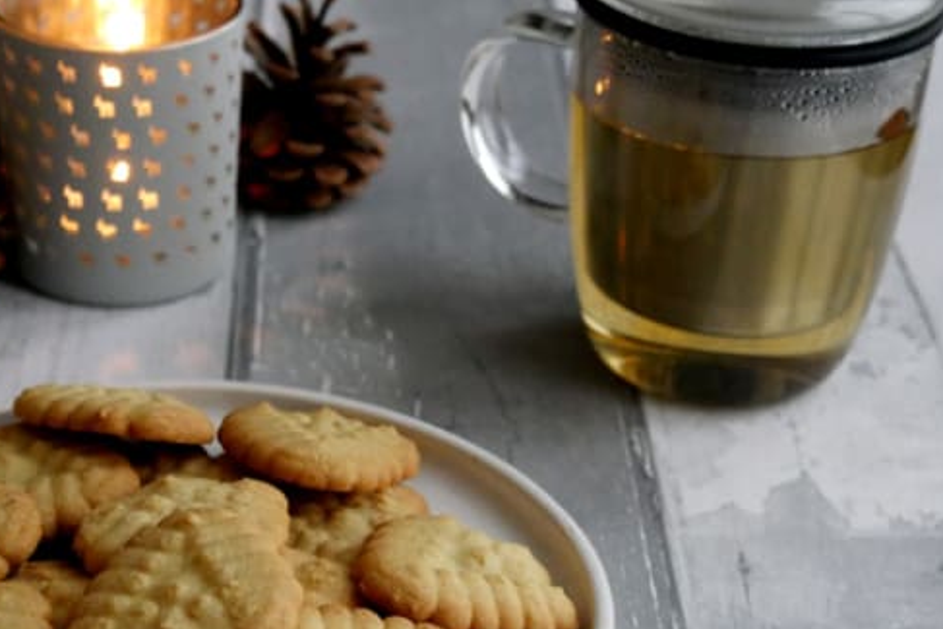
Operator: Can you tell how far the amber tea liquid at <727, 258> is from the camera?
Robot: 0.789 metres
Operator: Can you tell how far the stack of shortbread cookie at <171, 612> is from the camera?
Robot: 0.641 metres
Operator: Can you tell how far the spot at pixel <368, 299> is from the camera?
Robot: 0.907 metres
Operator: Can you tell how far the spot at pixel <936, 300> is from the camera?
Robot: 0.918 metres
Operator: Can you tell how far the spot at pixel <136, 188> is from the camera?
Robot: 0.868 metres
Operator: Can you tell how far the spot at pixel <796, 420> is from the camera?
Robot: 0.839 metres
